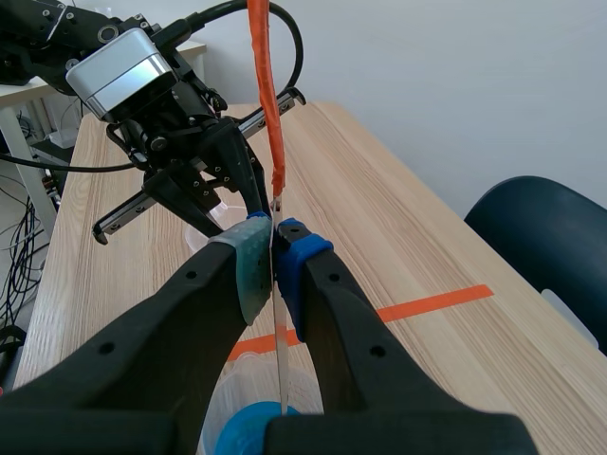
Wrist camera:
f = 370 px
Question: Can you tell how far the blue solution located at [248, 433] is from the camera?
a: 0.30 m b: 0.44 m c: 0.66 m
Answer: a

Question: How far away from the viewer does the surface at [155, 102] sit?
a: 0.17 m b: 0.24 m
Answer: b

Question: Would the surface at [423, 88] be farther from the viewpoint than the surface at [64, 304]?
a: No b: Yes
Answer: b

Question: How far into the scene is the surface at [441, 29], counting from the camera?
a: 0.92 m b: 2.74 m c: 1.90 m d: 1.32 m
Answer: a

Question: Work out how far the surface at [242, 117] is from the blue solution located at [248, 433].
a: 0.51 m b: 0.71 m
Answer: b

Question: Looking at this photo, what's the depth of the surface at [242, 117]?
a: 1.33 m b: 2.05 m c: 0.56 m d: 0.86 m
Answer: d

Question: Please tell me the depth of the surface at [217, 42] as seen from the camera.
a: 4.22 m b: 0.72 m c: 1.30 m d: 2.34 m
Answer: c

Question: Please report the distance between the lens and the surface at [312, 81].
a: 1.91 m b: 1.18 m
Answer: b

